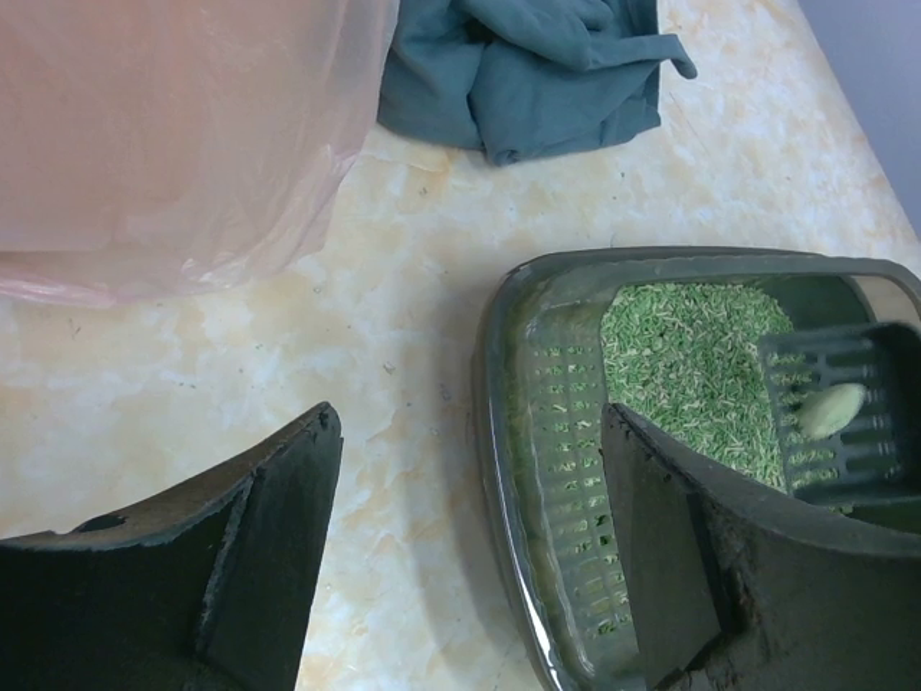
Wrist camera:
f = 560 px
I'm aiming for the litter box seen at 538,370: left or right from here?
right
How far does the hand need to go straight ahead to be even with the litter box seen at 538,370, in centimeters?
9.8 cm
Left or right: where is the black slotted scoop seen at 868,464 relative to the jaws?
right
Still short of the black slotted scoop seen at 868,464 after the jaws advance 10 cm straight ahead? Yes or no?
no
